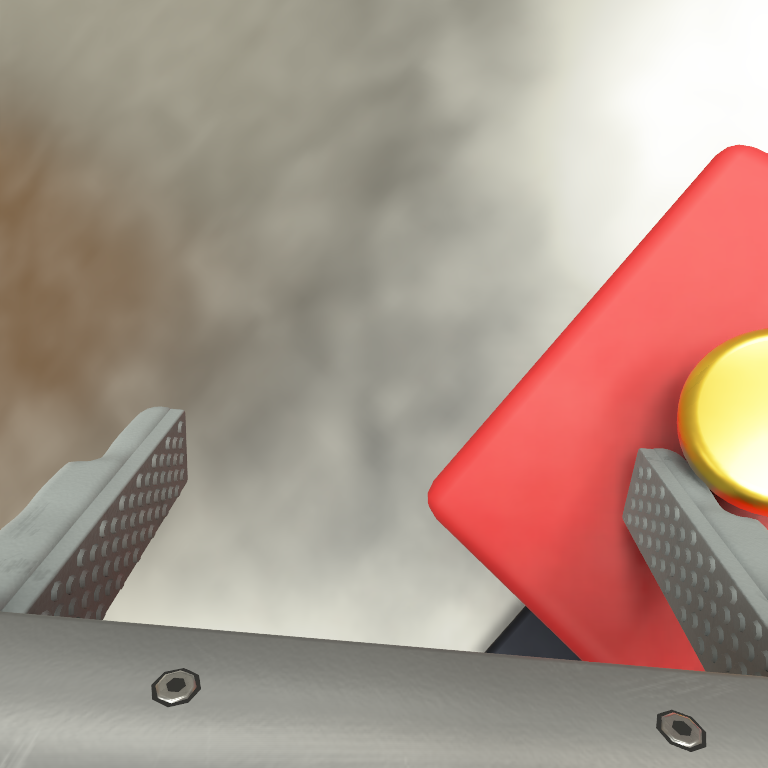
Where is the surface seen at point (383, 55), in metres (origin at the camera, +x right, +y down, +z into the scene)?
(0.000, -0.204, 0.413)

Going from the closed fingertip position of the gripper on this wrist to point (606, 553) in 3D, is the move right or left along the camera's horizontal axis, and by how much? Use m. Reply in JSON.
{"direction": "right", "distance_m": 0.050}

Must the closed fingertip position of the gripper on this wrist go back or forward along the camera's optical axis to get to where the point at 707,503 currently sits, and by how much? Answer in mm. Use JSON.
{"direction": "back", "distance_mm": 28}

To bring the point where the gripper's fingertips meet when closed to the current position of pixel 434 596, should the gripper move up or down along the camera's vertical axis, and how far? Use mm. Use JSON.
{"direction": "down", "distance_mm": 78}

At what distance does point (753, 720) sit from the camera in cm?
6.8

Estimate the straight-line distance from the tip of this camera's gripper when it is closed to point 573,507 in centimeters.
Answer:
4.7

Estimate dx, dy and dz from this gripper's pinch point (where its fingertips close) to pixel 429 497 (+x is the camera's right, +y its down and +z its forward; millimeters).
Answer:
(7, 13, 29)

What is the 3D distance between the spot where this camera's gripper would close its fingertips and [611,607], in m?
0.061

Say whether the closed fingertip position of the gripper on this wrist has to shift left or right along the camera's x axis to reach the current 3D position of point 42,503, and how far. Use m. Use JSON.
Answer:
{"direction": "left", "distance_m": 0.066}

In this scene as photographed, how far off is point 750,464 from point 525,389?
0.214 feet

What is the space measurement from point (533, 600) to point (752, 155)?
135mm

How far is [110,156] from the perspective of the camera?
48.2 centimetres

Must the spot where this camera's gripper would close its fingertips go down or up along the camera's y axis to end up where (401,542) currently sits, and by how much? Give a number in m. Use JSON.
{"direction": "down", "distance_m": 0.056}

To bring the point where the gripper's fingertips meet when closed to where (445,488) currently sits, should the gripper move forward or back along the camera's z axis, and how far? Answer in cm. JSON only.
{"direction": "forward", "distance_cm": 2.6}

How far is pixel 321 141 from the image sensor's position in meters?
0.411

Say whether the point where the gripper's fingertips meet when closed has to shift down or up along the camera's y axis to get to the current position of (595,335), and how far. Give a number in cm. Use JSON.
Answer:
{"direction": "up", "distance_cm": 3.3}

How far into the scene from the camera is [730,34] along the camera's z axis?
1.089 feet

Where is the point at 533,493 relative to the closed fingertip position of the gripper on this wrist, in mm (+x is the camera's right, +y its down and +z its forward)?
(34, 10, 16)

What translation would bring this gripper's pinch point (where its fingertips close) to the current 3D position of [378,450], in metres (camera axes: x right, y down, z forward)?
(-0.009, 0.014, 0.174)
